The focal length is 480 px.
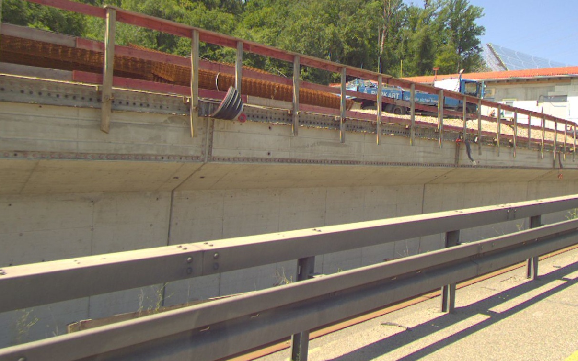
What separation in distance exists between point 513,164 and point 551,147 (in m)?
4.36

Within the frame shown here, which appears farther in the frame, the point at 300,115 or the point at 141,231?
the point at 300,115

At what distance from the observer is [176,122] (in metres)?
8.65

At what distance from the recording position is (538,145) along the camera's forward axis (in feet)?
69.6

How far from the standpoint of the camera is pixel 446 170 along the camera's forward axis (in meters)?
16.1

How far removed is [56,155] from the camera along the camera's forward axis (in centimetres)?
733

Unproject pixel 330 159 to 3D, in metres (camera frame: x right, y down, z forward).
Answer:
(1.02, -0.50, 11.69)

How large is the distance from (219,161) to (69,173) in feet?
8.99

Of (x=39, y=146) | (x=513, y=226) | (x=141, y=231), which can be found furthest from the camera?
(x=513, y=226)

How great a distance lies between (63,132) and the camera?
24.1ft

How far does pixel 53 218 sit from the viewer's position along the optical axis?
8.44m

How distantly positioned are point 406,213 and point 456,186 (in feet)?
11.3

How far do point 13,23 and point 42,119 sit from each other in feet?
4.52

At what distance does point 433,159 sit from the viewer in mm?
14880

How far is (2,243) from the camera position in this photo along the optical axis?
7918 mm

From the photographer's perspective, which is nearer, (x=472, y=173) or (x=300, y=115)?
(x=300, y=115)

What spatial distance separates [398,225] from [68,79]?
11413 millimetres

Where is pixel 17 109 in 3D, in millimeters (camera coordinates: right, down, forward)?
(-3978, -999, 6898)

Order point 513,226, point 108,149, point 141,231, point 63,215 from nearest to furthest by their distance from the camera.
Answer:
point 108,149
point 63,215
point 141,231
point 513,226

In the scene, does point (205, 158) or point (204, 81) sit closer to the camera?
point (205, 158)

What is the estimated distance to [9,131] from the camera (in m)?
6.84

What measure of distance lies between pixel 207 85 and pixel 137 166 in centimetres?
259

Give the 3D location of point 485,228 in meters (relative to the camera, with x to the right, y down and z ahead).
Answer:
(8.33, 1.92, 20.40)
